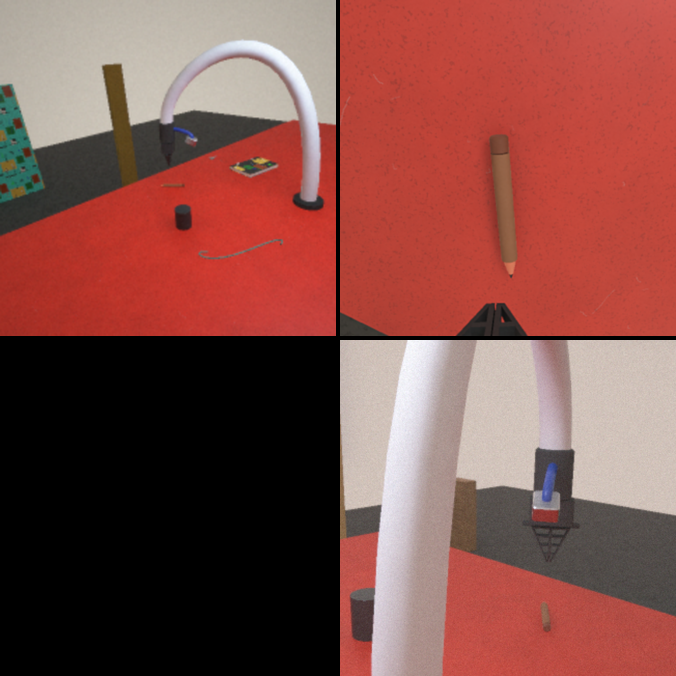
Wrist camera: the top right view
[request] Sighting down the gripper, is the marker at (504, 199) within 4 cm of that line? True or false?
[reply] true
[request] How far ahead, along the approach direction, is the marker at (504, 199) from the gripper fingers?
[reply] roughly 0.079 m
